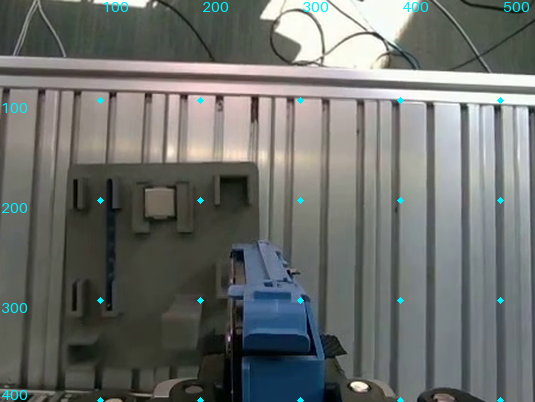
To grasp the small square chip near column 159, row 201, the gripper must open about 3 cm.
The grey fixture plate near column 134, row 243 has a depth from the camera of 51 cm.
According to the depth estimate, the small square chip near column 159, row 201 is 50 cm from the camera.
